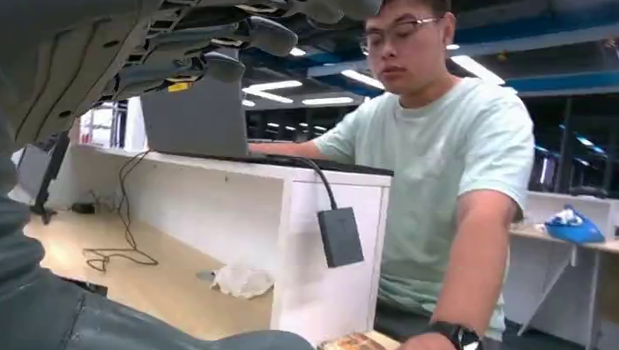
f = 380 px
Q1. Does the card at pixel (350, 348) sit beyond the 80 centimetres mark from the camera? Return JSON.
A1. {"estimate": false}

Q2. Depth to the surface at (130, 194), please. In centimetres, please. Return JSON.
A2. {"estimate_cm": 137.6}

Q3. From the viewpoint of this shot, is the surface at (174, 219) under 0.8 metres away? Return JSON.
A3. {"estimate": false}

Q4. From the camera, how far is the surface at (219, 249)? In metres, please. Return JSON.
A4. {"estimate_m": 0.929}

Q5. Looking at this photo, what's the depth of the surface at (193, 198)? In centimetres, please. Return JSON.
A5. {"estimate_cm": 103.6}

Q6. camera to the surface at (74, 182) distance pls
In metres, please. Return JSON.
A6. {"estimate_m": 1.390}

